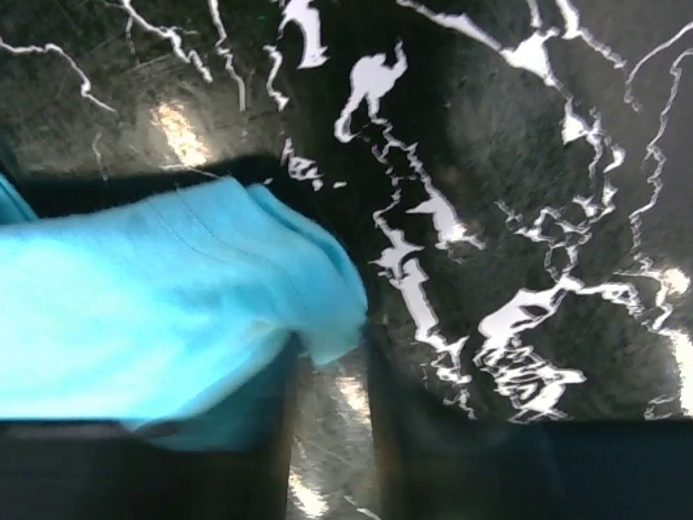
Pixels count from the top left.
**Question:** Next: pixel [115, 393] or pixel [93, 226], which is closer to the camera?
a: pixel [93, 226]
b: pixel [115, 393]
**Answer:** a: pixel [93, 226]

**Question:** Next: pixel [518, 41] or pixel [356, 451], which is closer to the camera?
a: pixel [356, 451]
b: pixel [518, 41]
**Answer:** b: pixel [518, 41]

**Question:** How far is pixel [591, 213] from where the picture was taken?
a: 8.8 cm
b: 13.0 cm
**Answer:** b: 13.0 cm

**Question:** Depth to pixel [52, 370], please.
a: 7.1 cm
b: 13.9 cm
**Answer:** b: 13.9 cm

